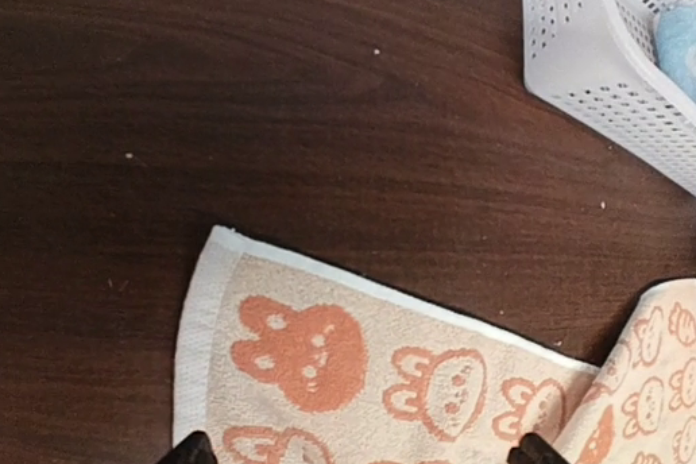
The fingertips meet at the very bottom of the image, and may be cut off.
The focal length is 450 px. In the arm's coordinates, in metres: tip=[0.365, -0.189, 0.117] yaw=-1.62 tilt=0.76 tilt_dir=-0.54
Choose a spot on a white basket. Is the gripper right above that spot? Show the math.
White basket: at (583, 69)
Spot straight below the gripper: (266, 395)
Gap right in the picture ≈ 0.153 m
Gap up in the picture ≈ 0.168 m
Picture right, in the arm's axes = (cos(yaw), sin(yaw)) = (cos(-1.62), sin(-1.62)) = (-0.049, -0.999)
Picture up, in the arm's axes = (-sin(yaw), cos(yaw)) = (0.999, -0.049)
Move = gap right × picture right + gap up × picture up = 0.153 × (-0.049, -0.999) + 0.168 × (0.999, -0.049) = (0.160, -0.161) m
Goal = tip + move = (0.365, -0.189) + (0.160, -0.161) = (0.525, -0.350) m
Length of the move = √(0.160² + (-0.161)²) = 0.227 m
Lined up (within 0.02 m)? 0.227 ≥ 0.02, so no
